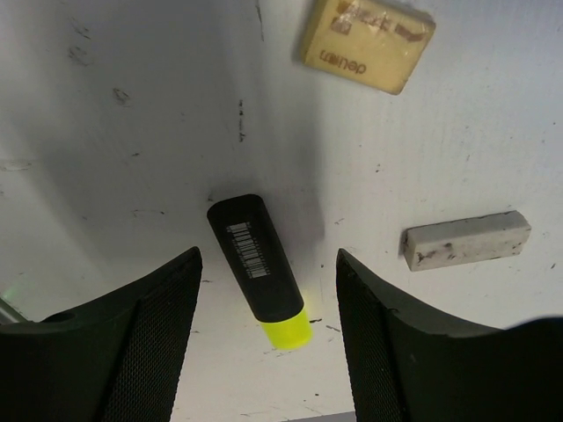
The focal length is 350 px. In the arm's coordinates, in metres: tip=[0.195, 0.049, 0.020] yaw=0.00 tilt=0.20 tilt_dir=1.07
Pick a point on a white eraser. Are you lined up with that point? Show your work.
White eraser: pixel (493, 236)
Spot straight below the gripper: (267, 252)
Error right in the image ≈ 0.106 m
Error up in the image ≈ -0.001 m
Image right, in the arm's axes = (cos(yaw), sin(yaw)) = (cos(0.00), sin(0.00)) = (1.000, 0.000)
Image up, in the arm's axes = (-sin(yaw), cos(yaw)) = (0.000, 1.000)
Move = error right × image right + error up × image up = 0.106 × (1.000, 0.000) + (-0.001) × (0.000, 1.000) = (0.106, -0.001) m
Goal = tip + move = (0.195, 0.049) + (0.106, -0.001) = (0.301, 0.048) m
Length of the move = √(0.106² + (-0.001)²) = 0.106 m
Lined up (within 0.02 m)? 0.106 ≥ 0.02, so no
